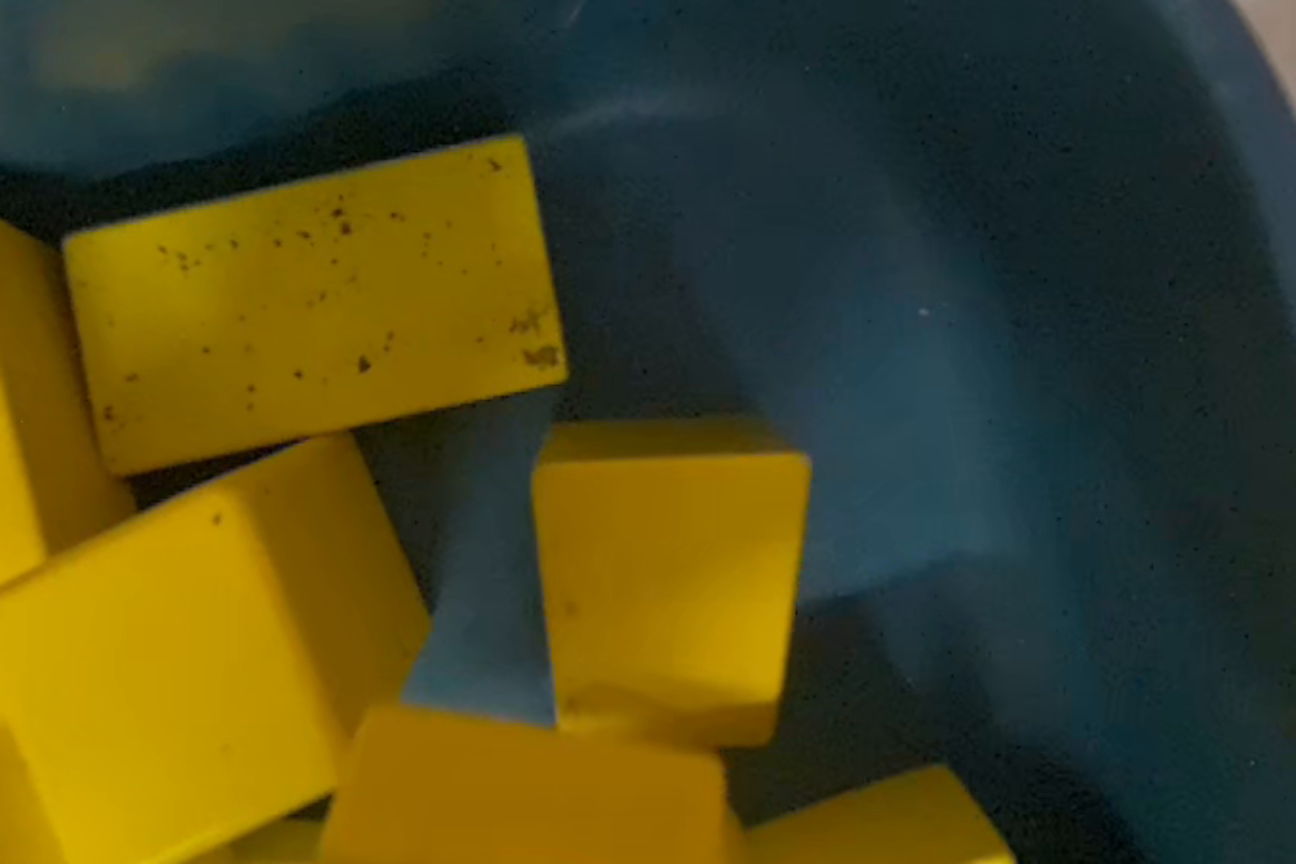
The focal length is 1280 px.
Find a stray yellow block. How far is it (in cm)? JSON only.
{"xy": [345, 299], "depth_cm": 16.2}
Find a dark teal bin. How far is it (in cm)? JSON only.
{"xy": [891, 92], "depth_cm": 16.1}
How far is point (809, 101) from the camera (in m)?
0.167
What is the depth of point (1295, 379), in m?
0.110
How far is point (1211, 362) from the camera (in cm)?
12.3
